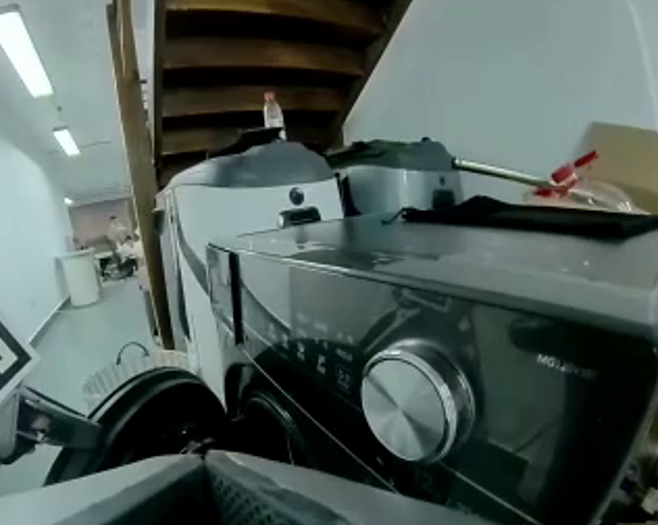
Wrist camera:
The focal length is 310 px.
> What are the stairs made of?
They look like wood
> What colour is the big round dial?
Silver
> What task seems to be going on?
Probably doing laundry
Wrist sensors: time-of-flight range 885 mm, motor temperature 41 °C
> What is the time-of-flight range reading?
885 mm
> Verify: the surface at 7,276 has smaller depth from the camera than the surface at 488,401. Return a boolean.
False
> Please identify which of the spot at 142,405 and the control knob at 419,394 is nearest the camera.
The control knob.
